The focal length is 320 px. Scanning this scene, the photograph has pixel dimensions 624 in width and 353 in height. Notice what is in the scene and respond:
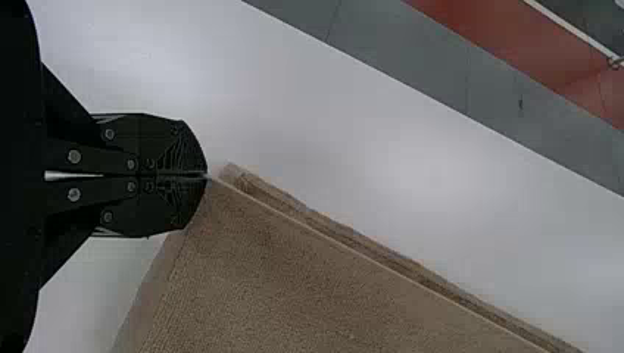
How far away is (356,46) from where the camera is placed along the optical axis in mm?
1604

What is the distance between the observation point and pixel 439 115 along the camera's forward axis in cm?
39.5

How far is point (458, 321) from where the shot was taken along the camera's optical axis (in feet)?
0.970

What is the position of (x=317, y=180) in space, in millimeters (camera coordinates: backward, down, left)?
(-301, 5, -5)

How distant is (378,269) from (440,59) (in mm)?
1832

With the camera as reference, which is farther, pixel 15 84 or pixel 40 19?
pixel 40 19

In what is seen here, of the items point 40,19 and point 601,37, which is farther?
point 601,37

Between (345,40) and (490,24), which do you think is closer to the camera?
(345,40)

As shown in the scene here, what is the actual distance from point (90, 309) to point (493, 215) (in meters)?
0.393

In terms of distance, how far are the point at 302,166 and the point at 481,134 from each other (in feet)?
0.850

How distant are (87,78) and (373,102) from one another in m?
0.274

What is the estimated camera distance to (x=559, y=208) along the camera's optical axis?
0.416 meters

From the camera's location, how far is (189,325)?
23.0 cm

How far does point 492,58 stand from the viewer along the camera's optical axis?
2011 mm

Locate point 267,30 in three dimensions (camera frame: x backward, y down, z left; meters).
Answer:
(-0.345, -0.158, 0.049)

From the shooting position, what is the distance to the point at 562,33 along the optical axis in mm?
2520

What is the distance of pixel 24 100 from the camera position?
9.6 centimetres

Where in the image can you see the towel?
(295,280)
